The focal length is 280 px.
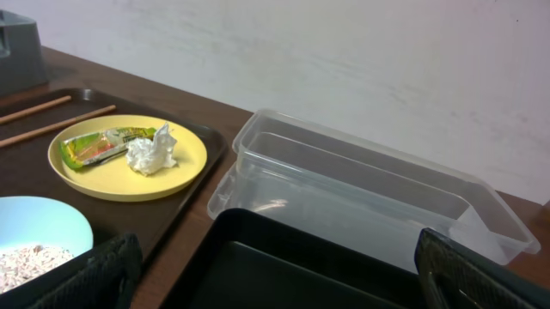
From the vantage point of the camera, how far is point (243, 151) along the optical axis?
0.918 feet

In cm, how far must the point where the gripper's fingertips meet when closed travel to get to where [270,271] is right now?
20.2

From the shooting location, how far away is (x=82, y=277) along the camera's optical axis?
69 millimetres

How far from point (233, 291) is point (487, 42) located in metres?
0.554

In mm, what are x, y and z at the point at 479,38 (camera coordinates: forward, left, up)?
(469, -351, 196)

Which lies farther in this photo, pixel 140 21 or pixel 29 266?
pixel 140 21

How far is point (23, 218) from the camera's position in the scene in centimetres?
22.6

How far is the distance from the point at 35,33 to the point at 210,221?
44.8 cm

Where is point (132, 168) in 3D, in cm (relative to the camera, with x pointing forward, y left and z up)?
(35.2, 17.7, -1.9)

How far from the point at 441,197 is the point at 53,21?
0.826 meters

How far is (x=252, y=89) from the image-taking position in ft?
1.943

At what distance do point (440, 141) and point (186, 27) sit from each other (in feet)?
1.849

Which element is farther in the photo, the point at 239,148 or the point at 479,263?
the point at 239,148

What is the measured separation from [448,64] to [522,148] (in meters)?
0.233

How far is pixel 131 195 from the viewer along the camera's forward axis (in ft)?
0.989

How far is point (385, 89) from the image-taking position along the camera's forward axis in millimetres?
538

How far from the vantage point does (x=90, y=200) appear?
0.981 ft

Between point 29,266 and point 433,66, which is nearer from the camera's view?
point 29,266

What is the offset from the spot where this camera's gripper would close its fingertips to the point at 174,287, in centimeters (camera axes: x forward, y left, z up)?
(11.5, 7.4, -6.6)

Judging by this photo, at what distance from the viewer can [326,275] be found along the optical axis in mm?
288

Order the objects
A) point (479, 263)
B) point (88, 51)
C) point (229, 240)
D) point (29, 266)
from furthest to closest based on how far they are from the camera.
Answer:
point (88, 51), point (229, 240), point (29, 266), point (479, 263)

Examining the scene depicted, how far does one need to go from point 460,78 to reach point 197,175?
49.0cm

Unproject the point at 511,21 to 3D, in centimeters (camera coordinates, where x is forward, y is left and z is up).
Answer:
(45.0, -38.9, 21.4)

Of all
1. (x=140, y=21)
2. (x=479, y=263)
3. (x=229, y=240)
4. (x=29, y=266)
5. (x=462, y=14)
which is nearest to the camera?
(x=479, y=263)

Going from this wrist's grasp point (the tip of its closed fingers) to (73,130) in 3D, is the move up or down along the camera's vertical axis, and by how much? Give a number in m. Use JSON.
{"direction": "up", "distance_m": 0.065}

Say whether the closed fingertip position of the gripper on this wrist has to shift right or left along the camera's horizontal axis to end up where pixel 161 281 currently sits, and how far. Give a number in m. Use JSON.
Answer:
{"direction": "left", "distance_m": 0.098}

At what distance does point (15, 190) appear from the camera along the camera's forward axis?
0.285 meters
